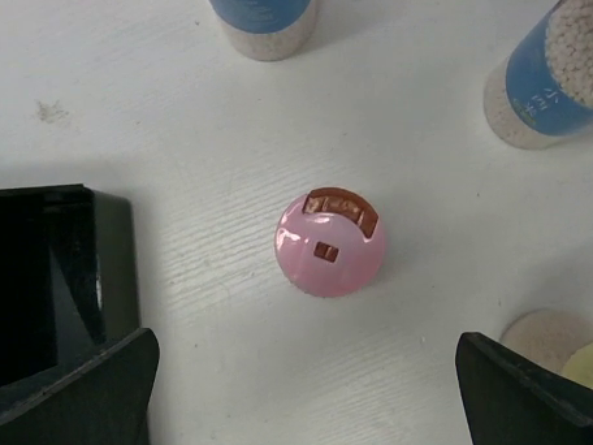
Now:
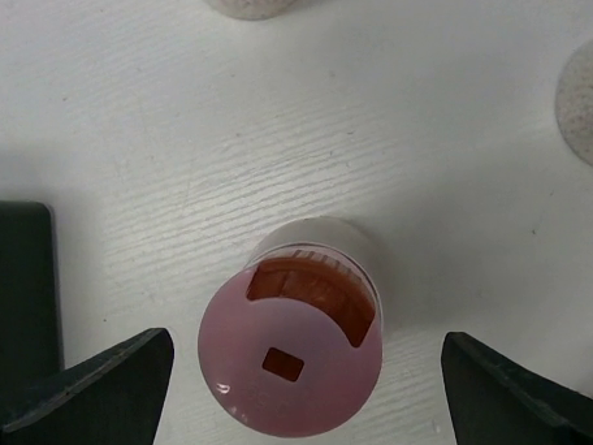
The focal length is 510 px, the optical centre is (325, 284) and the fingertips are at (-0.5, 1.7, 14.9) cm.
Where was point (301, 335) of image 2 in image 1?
[335, 234]
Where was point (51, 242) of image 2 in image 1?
[132, 227]
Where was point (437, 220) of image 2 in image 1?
[410, 192]
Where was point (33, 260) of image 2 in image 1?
[123, 237]
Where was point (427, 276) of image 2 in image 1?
[407, 233]
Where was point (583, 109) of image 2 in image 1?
[500, 106]
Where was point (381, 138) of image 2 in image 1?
[367, 136]
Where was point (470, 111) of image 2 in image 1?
[426, 114]
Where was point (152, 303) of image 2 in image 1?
[207, 267]
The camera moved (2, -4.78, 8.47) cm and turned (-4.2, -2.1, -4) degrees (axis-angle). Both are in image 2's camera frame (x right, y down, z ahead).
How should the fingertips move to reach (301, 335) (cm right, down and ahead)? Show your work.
Match in image 1: (335, 234)
Lens distortion: small
Without the rotation = (335, 234) rotated by (4.2, 2.1, 4) degrees = (359, 197)
Disparity in y = 197 - 335 = -138 px
Pixels from centre = 197 - 284 = -87 px
Depth = (focal length * move down - pixels from centre * move ahead) / disparity = (510 * (-4.78) - (-87) * 8.47) / (-138) = (-2437.8 - (-736.89)) / (-138) = -1700.91 / (-138) = 12.3 cm
Right of the camera = (x - centre x) * depth / focal length = (301 - 325) * 12.3 / 510 = -0.6 cm
Down from the camera = (y - centre y) * depth / focal length = (335 - 284) * 12.3 / 510 = 1.2 cm
From the fingertips = (right, down, depth) - fingertips = (-0.6, 1.2, 12.3) - (-0.5, 1.7, 14.9) = (-0.1, -0.5, -2.6) cm
Would closing now pinch that exact spot? no
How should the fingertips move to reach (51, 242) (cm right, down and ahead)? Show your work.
Match in image 1: (132, 227)
Lens distortion: small
Without the rotation = (132, 227) rotated by (4.2, 2.1, 4) degrees = (157, 177)
Disparity in x = 157 - 51 = 106 px
Pixels from centre = 157 - 325 = -168 px
Depth = (focal length * move right - pixels from centre * move ahead) / disparity = (510 * 2 - (-168) * 8.47) / 106 = (1020 - (-1422.96)) / 106 = 2442.96 / 106 = 23.0 cm
Right of the camera = (x - centre x) * depth / focal length = (51 - 325) * 23.0 / 510 = -12.4 cm
Down from the camera = (y - centre y) * depth / focal length = (242 - 284) * 23.0 / 510 = -1.9 cm
From the fingertips = (right, down, depth) - fingertips = (-12.4, -1.9, 23.0) - (-0.5, 1.7, 14.9) = (-11.9, -3.6, 8.1) cm
Would closing now pinch that exact spot? no
